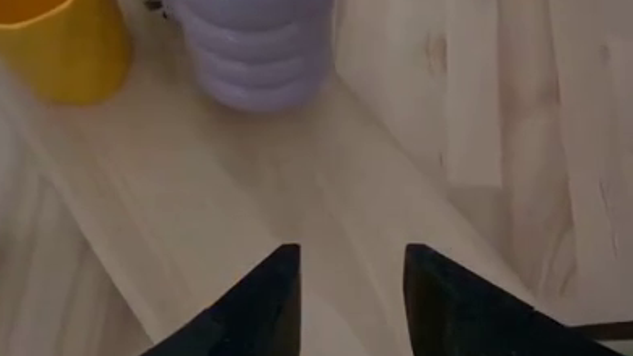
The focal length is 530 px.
camera range to the spot at (384, 279) (centimetres)	31.3
estimated depth of the spot at (144, 316) (centimetres)	29.3
the spot at (554, 157) z distance from camera (centimetres)	40.1
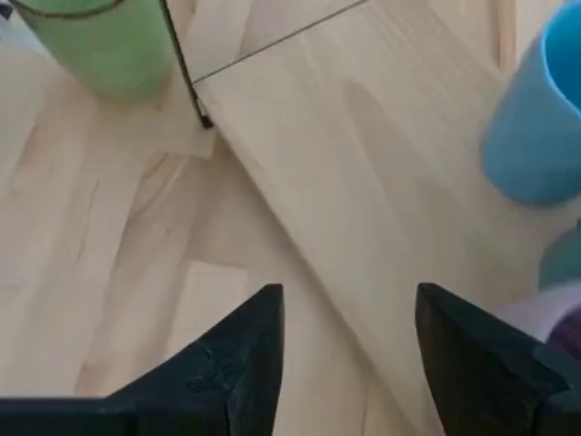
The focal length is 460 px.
camera range to the spot at (213, 274) (centimetres)	31.9
estimated depth of the spot at (540, 181) (centimetres)	26.0
the spot at (3, 218) z distance from camera (centimetres)	33.3
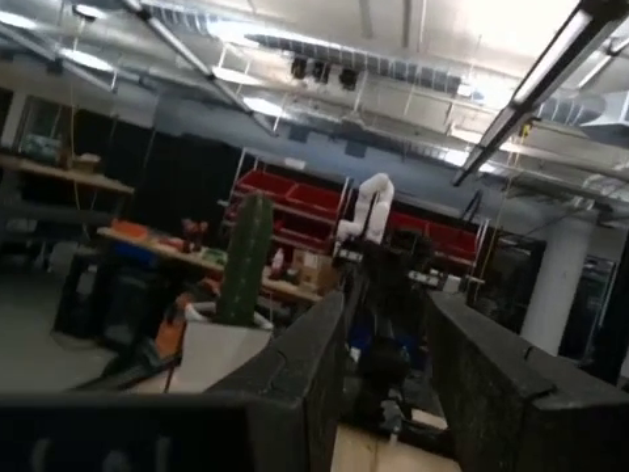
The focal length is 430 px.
camera range to the spot at (313, 45) (centimetres)	372.2
estimated depth of the spot at (39, 163) (centimetres)	372.5
the spot at (261, 98) z distance from camera (centimetres)	496.4
